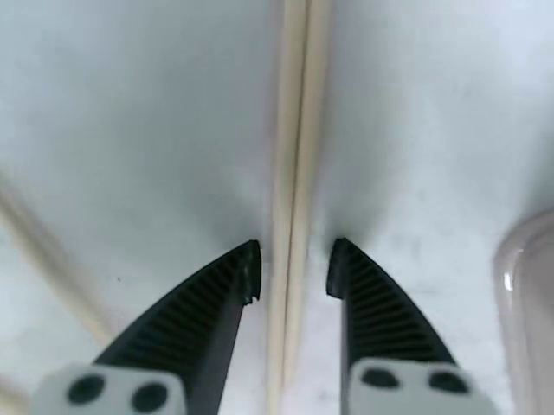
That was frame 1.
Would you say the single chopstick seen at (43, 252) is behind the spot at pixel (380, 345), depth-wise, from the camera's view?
yes
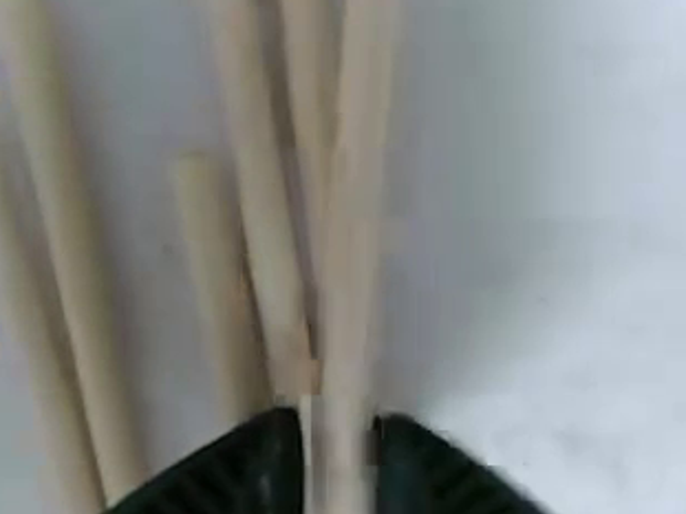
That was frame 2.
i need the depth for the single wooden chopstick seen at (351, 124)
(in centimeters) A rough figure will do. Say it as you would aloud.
twelve centimetres
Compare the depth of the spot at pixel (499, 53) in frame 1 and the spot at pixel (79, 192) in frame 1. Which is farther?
the spot at pixel (79, 192) in frame 1
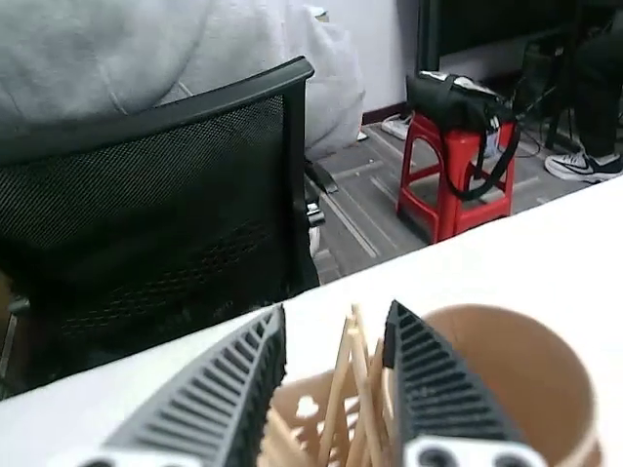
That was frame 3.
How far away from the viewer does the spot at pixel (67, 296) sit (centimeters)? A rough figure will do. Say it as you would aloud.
sixty-four centimetres
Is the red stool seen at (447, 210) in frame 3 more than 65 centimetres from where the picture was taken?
yes
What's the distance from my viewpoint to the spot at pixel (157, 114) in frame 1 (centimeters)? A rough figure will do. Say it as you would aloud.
ten centimetres
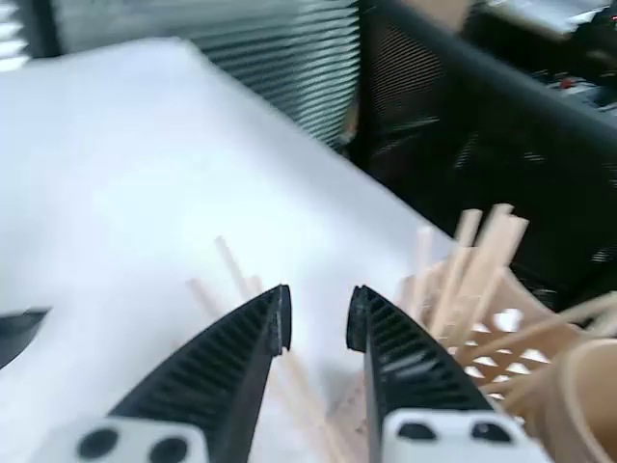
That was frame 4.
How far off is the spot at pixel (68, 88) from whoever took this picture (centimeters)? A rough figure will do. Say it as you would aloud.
fifty-three centimetres
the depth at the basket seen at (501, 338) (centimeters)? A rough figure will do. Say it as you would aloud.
twenty-six centimetres
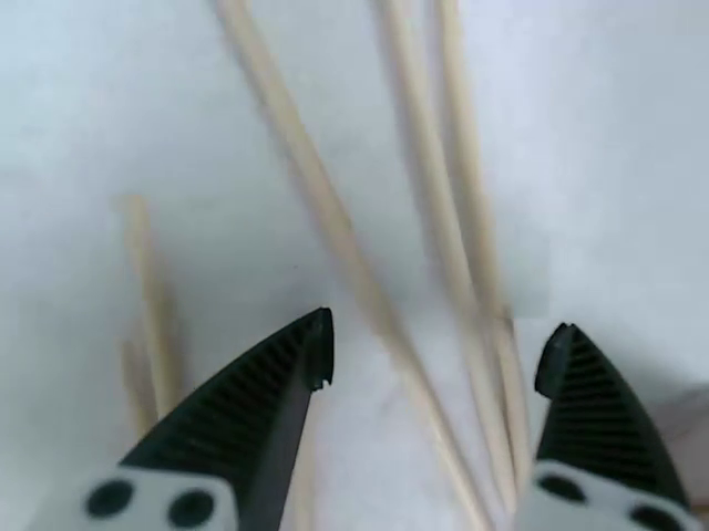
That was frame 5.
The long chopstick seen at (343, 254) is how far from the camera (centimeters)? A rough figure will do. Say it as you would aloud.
thirteen centimetres
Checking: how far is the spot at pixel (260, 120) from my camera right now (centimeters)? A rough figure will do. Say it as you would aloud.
thirteen centimetres
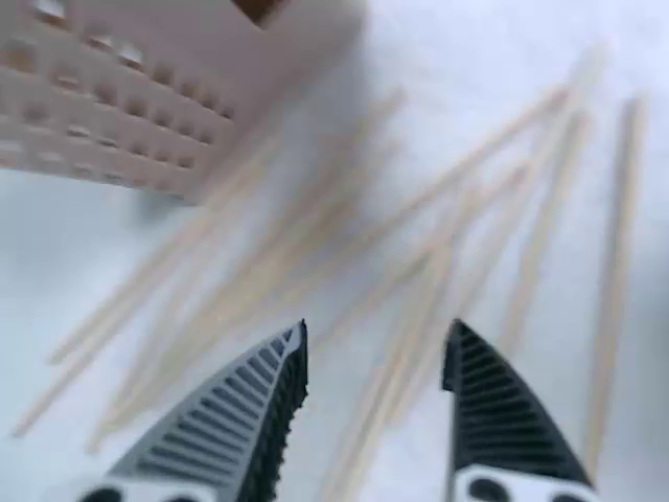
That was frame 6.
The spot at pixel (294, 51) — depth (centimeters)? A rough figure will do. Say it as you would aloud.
twenty-two centimetres
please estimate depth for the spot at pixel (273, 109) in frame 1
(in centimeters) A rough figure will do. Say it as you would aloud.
ten centimetres
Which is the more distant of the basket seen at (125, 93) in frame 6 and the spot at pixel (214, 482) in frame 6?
the basket seen at (125, 93) in frame 6
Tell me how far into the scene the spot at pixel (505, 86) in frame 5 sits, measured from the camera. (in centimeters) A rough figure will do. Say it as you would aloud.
fourteen centimetres
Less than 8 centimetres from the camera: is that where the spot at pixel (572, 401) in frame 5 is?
no
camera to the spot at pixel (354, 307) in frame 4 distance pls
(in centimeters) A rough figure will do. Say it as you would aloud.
thirteen centimetres
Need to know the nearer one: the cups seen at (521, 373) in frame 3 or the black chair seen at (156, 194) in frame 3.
the cups
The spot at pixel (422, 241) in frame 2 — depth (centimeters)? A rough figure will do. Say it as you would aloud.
twelve centimetres
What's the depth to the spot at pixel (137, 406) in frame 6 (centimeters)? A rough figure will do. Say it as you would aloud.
twenty-seven centimetres
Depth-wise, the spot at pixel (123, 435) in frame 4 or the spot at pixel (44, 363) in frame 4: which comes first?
the spot at pixel (123, 435) in frame 4
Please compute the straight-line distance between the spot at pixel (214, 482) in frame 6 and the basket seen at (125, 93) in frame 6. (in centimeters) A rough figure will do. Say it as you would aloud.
fourteen centimetres
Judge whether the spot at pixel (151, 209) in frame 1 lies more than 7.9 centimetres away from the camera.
yes
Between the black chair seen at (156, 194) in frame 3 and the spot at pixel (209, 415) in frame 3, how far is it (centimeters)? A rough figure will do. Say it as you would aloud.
fifty-two centimetres
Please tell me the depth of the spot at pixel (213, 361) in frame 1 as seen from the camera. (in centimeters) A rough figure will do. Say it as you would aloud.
nine centimetres
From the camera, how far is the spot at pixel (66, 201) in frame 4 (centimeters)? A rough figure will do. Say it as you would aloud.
forty centimetres
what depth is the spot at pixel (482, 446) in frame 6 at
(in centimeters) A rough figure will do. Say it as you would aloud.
nine centimetres
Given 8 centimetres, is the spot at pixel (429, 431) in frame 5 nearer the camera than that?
no
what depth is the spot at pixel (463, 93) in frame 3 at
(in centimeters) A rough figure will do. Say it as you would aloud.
one hundred thirty-seven centimetres
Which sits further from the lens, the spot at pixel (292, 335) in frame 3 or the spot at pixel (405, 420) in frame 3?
the spot at pixel (292, 335) in frame 3
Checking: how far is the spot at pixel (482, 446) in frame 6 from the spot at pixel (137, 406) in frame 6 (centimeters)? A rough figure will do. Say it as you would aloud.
twenty-four centimetres
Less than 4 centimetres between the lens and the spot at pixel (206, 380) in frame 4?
no
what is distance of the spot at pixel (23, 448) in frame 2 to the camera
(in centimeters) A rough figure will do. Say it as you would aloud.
thirteen centimetres
